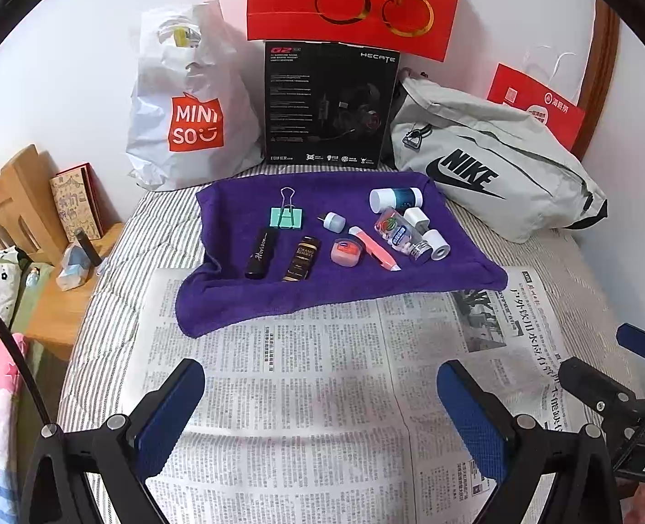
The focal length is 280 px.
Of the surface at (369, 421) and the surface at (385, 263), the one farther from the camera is the surface at (385, 263).
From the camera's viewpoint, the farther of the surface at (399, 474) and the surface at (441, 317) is the surface at (441, 317).
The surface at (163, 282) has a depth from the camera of 11.9 in.
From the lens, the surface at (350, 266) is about 12.9 in away.
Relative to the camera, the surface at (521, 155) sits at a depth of 13.4 in.
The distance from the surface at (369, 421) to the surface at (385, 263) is 7.2 in.
